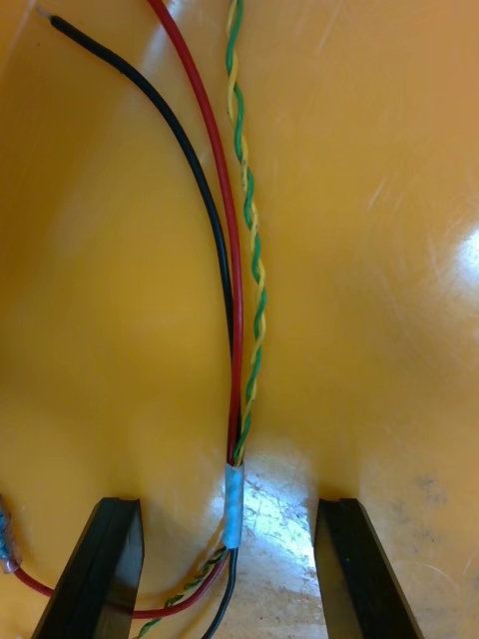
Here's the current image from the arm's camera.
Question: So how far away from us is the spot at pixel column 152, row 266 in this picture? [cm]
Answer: 8.2 centimeters.

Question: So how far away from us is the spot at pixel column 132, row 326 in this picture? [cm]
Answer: 8.7 centimeters.

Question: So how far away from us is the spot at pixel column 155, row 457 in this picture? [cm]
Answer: 9.7 centimeters.

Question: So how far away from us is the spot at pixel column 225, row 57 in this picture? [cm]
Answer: 7.0 centimeters.

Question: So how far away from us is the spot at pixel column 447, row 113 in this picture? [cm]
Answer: 7.1 centimeters.

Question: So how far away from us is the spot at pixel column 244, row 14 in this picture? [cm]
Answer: 6.8 centimeters.

